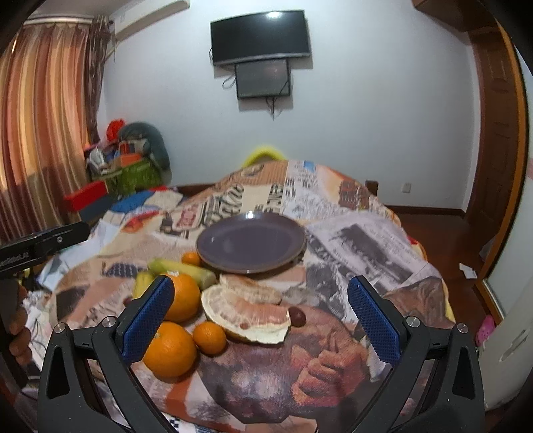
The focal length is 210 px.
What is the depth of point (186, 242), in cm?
38.8
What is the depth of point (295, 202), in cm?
56.7
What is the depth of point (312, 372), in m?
0.156
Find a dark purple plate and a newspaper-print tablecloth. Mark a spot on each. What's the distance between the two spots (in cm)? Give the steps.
Dark purple plate: at (251, 245), depth ≈ 36.3 cm
Newspaper-print tablecloth: at (366, 233), depth ≈ 38.5 cm
Offset in the image plane ≈ 23.6 cm
Depth offset = 38.5 - 36.3 = 2.2 cm
Distance = sqrt(offset in the image plane^2 + depth offset^2) = sqrt(23.6^2 + 2.2^2) = 23.7 cm
